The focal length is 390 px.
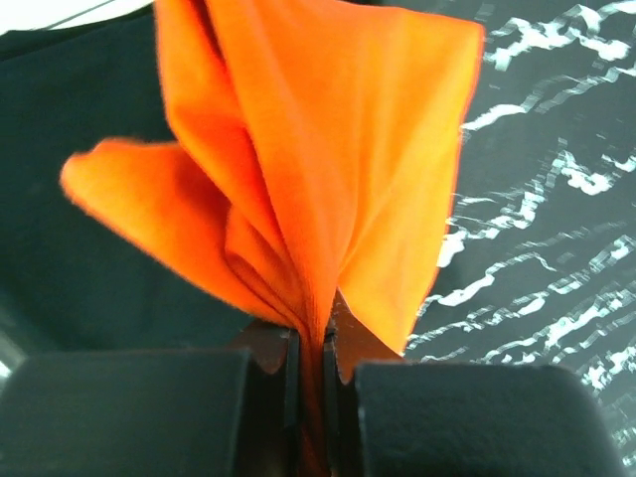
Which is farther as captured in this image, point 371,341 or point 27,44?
point 27,44

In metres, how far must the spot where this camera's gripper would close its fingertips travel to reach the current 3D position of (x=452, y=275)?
0.222

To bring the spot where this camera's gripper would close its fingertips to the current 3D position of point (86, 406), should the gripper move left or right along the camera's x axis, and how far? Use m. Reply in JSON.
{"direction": "left", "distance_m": 0.018}

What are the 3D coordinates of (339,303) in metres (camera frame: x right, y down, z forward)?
(0.006, 0.019, 0.118)

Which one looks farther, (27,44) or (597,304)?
(597,304)

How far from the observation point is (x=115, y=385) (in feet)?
0.109

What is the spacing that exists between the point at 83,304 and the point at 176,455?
0.812ft

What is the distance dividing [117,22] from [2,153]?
3.66 inches

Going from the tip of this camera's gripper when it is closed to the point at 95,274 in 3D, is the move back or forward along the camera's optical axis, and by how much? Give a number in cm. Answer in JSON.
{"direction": "forward", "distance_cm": 8.5}

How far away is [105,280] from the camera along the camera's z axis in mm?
237

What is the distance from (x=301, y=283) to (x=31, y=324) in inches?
8.94

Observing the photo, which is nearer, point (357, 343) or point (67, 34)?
point (357, 343)

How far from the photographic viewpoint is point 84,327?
24.6cm

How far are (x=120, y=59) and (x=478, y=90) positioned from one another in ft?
0.759

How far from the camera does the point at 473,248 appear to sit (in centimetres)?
33.1

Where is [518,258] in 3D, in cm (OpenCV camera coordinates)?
(18.0, 1.5, 34.8)

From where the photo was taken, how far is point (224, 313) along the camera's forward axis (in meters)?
0.269

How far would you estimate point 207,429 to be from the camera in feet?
0.127

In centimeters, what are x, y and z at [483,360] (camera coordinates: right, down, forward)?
(16.6, 12.0, 39.0)

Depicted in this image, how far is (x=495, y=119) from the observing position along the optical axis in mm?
288

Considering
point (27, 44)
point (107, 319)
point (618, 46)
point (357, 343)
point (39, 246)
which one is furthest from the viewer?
point (618, 46)

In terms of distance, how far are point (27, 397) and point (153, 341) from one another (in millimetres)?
253

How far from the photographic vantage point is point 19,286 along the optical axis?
9.14 inches

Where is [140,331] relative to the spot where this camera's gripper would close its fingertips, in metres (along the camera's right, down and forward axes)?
(-0.118, 0.040, 0.108)

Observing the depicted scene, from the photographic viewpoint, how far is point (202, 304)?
0.861 ft

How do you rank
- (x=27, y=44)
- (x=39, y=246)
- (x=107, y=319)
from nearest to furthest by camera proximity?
(x=27, y=44), (x=39, y=246), (x=107, y=319)

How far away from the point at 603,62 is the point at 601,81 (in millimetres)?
14
